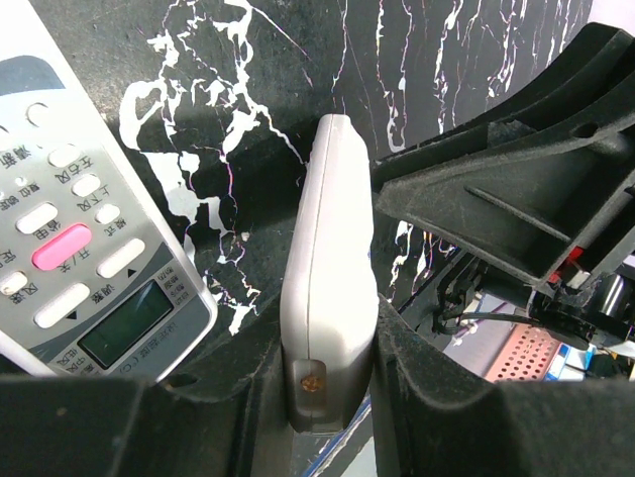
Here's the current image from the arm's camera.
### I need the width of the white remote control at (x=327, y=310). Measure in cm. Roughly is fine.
2 centimeters

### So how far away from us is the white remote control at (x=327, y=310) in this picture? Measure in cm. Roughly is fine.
9 centimeters

